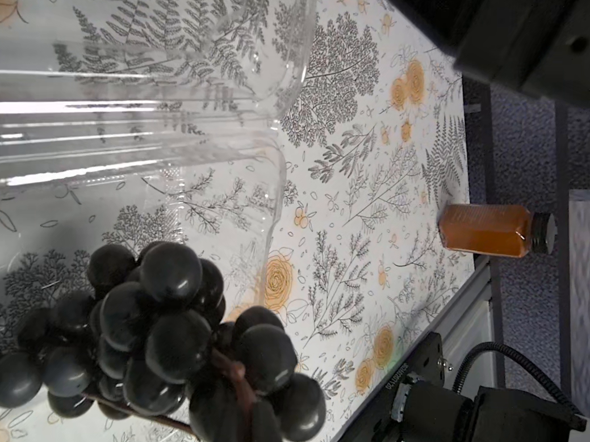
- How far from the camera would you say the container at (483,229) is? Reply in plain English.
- The depth is 43.3 cm.
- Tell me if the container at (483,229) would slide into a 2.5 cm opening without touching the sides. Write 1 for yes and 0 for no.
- 0
